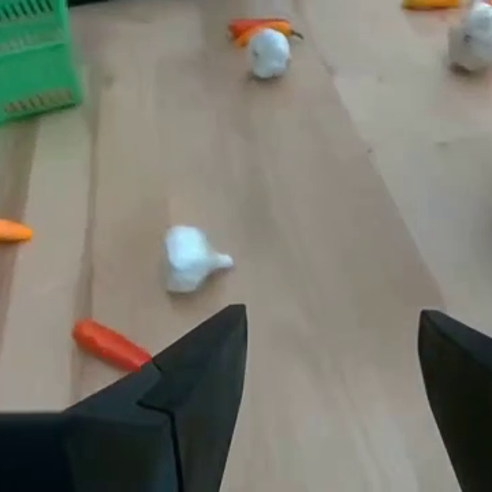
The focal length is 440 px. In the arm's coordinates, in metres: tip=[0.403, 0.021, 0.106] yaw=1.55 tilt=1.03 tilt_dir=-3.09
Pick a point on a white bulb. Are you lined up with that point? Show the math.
White bulb: pixel (268, 43)
Going straight down, the gripper lands at: (349, 444)
Offset right in the picture ≈ -0.042 m
Offset up in the picture ≈ 0.285 m
Picture right, in the arm's axes = (cos(yaw), sin(yaw)) = (cos(1.55), sin(1.55)) = (0.021, 1.000)
Picture up, in the arm's axes = (-sin(yaw), cos(yaw)) = (-1.000, 0.021)
Move = offset right × picture right + offset up × picture up = -0.042 × (0.021, 1.000) + 0.285 × (-1.000, 0.021) = (-0.286, -0.036) m
New position = tip + move = (0.403, 0.021) + (-0.286, -0.036) = (0.117, -0.015) m
Distance to move = √((-0.286)² + (-0.036)²) = 0.288 m
Lined up (within 0.02 m)? 0.288 ≥ 0.02, so no
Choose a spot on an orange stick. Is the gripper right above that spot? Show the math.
Orange stick: pixel (100, 340)
Going straight down, the gripper lands at: (349, 444)
Offset right in the picture ≈ -0.121 m
Offset up in the picture ≈ 0.047 m
Picture right, in the arm's axes = (cos(yaw), sin(yaw)) = (cos(1.55), sin(1.55)) = (0.021, 1.000)
Picture up, in the arm's axes = (-sin(yaw), cos(yaw)) = (-1.000, 0.021)
Move = offset right × picture right + offset up × picture up = -0.121 × (0.021, 1.000) + 0.047 × (-1.000, 0.021) = (-0.050, -0.120) m
New position = tip + move = (0.403, 0.021) + (-0.050, -0.120) = (0.353, -0.099) m
Distance to move = √((-0.050)² + (-0.120)²) = 0.130 m
Lined up (within 0.02 m)? 0.130 ≥ 0.02, so no
